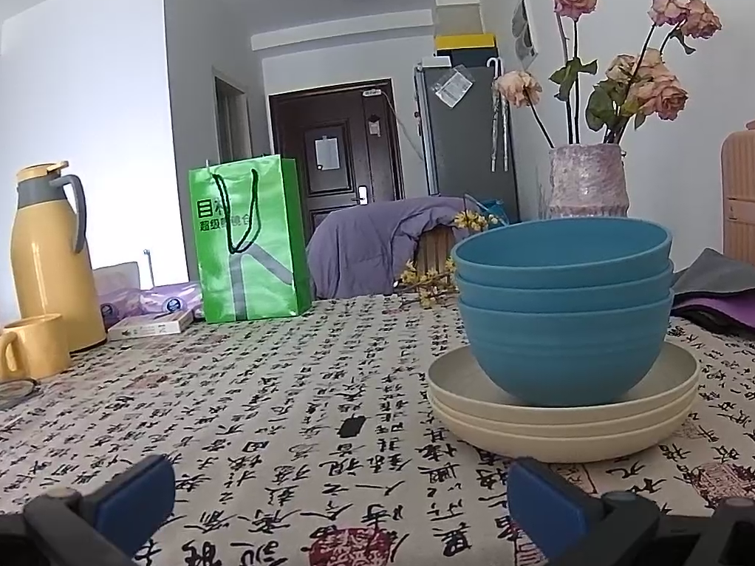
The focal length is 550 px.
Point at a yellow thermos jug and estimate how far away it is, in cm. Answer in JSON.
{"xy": [52, 258], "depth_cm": 79.3}
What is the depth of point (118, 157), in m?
3.08
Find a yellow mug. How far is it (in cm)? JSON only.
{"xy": [31, 348], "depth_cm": 66.9}
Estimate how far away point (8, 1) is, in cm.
275.8
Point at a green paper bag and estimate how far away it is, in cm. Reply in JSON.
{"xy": [249, 228], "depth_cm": 91.3}
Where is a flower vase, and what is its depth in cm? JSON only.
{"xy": [585, 171], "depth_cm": 77.8}
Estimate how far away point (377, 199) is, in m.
5.22
